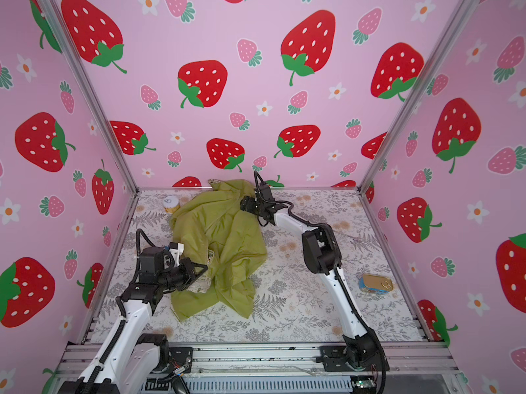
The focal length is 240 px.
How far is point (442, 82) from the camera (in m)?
0.796
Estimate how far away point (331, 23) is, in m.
0.749
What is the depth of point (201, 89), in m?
0.900
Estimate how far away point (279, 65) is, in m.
0.834
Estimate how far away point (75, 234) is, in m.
0.826
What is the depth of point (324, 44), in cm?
78.6
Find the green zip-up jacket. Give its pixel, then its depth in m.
(217, 226), 1.052 m
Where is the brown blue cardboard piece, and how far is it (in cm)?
(377, 284), 88.0 cm
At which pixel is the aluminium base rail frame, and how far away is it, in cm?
(406, 358), 77.3 cm
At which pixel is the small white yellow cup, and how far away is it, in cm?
(170, 203), 111.2 cm
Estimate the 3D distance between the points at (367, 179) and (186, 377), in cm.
116.1
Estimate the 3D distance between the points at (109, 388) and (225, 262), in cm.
57.8
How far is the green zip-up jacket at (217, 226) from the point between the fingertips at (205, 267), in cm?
27.8
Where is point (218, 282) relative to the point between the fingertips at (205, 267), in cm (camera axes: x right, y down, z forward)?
3.5, 7.3, 7.7
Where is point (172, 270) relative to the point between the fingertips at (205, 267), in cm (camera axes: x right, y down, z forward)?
-8.6, -1.4, -9.3
